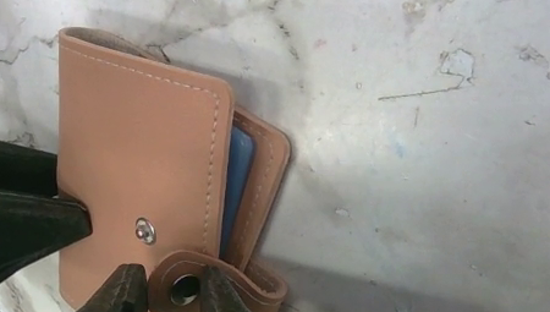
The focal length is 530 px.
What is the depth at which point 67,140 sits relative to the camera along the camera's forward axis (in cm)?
16.7

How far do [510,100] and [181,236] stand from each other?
0.290 ft

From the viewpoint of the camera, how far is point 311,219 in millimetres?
142

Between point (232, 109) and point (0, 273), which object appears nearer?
point (232, 109)

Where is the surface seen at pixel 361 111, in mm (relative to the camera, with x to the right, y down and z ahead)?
(19, -10, 128)

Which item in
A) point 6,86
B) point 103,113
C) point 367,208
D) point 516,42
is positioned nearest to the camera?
point 516,42

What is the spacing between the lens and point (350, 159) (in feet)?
0.43

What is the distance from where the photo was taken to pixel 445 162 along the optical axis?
0.12m

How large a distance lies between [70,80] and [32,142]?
0.07 metres

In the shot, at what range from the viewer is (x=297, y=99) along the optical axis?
0.14 m

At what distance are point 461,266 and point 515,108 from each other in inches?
1.41

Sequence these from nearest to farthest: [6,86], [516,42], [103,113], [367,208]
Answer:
[516,42]
[367,208]
[103,113]
[6,86]

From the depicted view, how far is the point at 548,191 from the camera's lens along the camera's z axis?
0.11 meters

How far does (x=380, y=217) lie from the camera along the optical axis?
0.13 m

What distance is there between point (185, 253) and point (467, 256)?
7.2 cm

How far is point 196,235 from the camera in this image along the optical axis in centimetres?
14.7

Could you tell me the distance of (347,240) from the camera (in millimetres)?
138

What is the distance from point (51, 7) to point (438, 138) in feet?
0.46

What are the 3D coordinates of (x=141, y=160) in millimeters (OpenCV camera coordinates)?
(-39, 1, 151)

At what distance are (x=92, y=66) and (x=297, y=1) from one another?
0.06 meters

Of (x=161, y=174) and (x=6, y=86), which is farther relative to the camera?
(x=6, y=86)

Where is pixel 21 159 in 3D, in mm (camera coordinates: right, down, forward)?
(-87, 1, 172)

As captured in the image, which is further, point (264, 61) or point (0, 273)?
point (0, 273)
